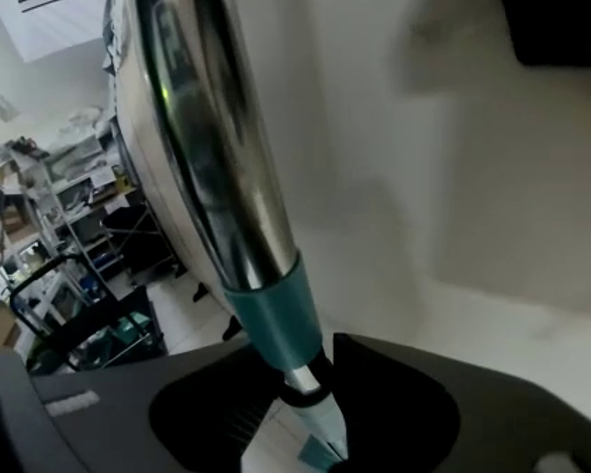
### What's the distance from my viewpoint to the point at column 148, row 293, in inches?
About 73.2in

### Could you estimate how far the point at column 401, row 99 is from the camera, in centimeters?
About 9.4cm

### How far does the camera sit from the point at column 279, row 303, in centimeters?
About 6.2cm

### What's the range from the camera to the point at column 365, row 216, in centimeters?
About 15.8cm

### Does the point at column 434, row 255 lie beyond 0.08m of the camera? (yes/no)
Yes

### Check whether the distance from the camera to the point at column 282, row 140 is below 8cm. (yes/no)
No

